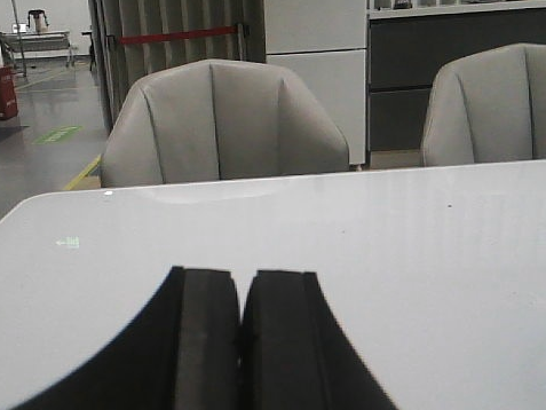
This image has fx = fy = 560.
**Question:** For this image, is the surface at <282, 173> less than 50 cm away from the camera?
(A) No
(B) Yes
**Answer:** A

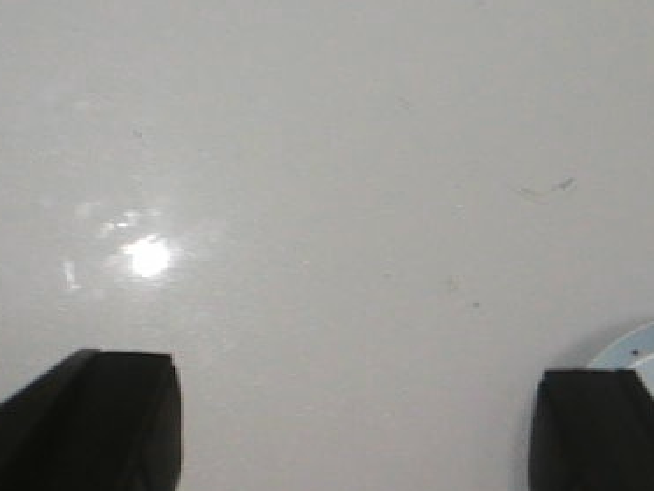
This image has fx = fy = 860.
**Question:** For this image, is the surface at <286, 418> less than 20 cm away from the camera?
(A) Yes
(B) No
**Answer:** B

